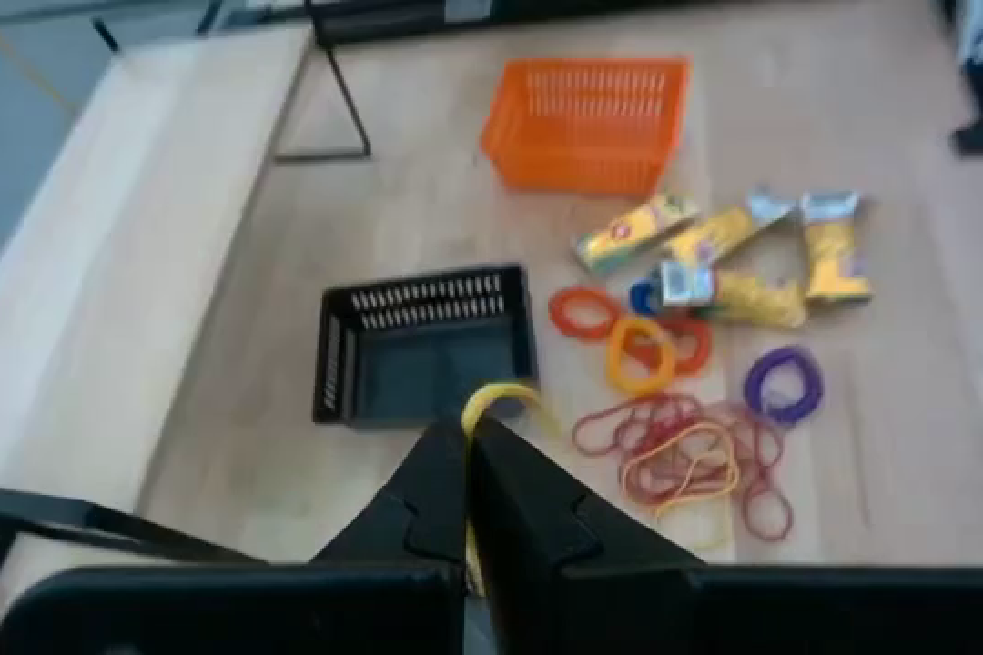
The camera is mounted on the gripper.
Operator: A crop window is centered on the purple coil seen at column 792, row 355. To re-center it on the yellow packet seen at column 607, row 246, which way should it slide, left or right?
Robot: left
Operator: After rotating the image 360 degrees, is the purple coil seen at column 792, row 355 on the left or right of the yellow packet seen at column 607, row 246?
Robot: right
